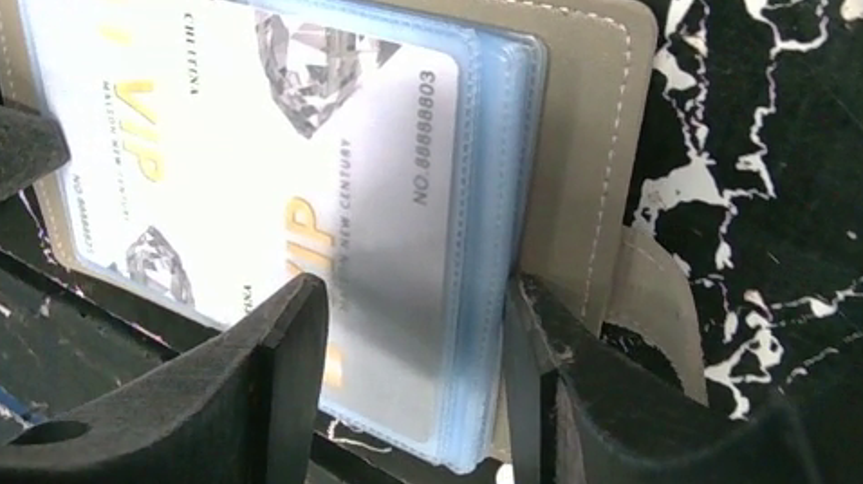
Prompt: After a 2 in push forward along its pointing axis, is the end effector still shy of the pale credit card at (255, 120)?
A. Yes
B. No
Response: B

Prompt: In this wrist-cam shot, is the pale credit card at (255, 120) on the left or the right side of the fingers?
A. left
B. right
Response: A

